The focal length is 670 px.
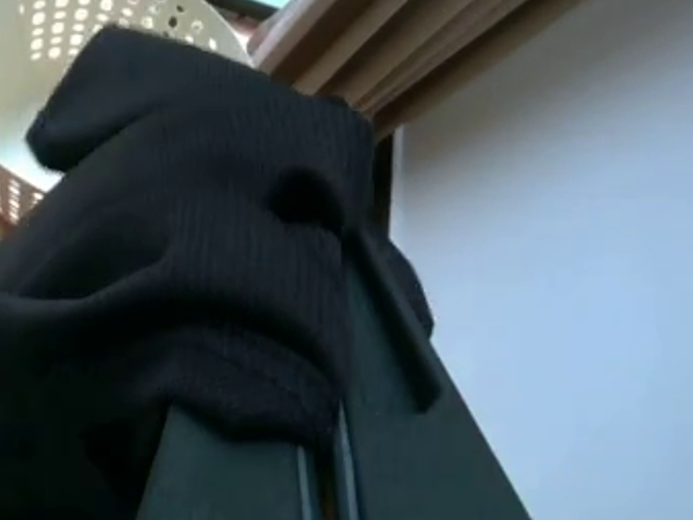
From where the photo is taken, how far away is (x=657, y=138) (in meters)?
0.972

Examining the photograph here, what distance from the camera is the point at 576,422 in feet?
3.272

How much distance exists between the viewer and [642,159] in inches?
38.87

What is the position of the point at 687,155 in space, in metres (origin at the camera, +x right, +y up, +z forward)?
(0.428, 0.135, 0.921)

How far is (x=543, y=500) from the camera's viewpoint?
101.2 cm

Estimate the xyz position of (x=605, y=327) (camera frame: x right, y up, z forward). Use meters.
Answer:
(0.349, -0.092, 0.987)

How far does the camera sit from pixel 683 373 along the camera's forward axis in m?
0.860

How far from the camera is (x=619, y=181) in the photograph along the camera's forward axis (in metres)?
1.019

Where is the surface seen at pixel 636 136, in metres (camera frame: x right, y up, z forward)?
(0.402, 0.175, 1.008)

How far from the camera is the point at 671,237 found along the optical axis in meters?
0.919

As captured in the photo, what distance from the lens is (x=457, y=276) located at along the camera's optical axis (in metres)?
1.290

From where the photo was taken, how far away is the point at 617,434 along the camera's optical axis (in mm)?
929
